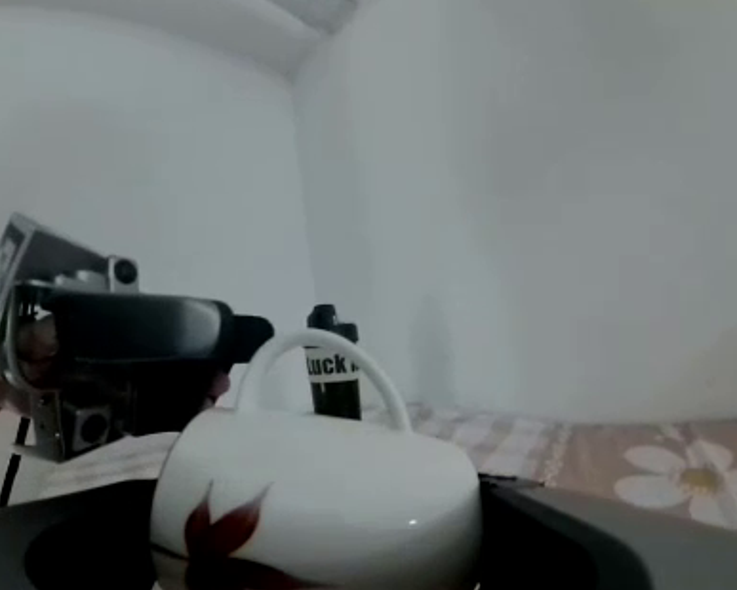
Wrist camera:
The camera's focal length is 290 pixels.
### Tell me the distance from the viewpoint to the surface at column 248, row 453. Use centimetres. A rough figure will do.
Close to 6 cm.

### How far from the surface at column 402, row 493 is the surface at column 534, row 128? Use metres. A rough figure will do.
~0.56 m

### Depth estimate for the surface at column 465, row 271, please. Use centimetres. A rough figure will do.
The camera is 51 cm from the surface at column 465, row 271.

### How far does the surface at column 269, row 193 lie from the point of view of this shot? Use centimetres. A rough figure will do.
69 cm.

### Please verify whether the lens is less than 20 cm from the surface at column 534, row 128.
no

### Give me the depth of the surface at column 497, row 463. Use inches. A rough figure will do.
About 12 in.

